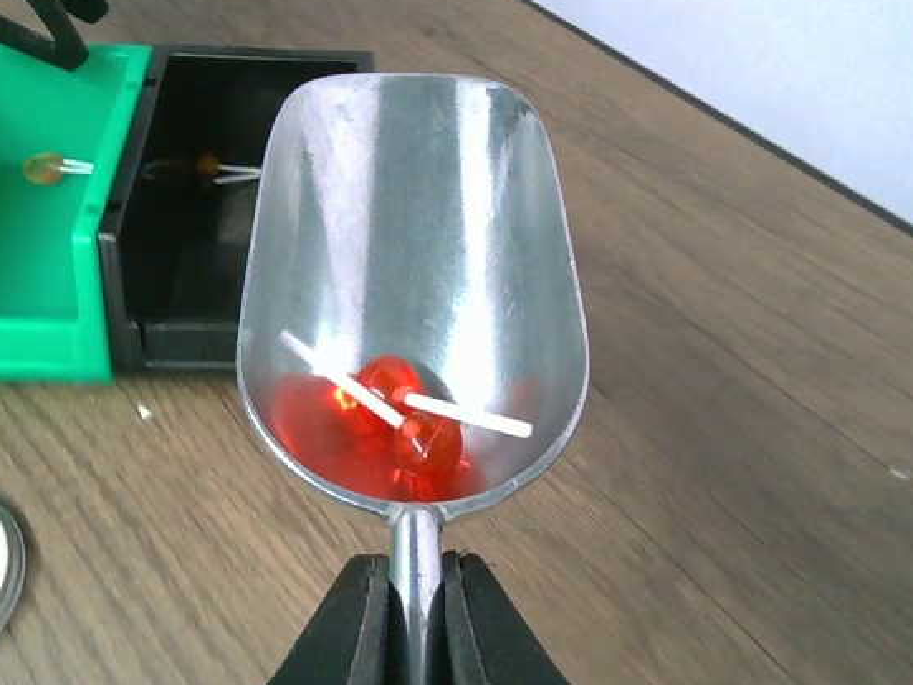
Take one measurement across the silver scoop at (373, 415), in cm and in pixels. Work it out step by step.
Real span ≈ 5.2 cm
Edges: (248, 415), (579, 415)
Apparent span = 579 - 248 = 331 px
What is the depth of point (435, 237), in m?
0.133
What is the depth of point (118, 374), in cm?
30.1
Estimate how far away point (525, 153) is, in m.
0.135
